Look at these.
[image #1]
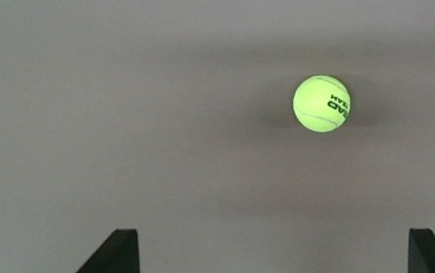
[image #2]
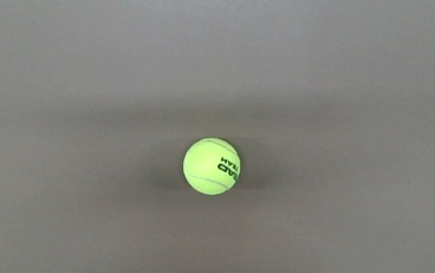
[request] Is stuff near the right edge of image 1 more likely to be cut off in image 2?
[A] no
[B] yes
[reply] A
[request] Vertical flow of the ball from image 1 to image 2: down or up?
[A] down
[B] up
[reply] A
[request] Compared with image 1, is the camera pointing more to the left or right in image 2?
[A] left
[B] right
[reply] B
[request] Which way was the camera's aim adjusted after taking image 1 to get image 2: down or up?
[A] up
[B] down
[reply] A
